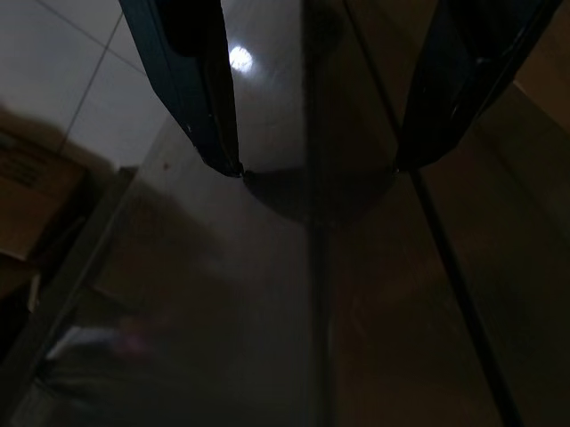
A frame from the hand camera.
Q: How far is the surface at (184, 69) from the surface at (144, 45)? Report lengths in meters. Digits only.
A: 0.008
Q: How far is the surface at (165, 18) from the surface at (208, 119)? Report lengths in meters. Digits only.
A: 0.021
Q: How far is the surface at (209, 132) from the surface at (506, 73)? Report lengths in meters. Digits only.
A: 0.062
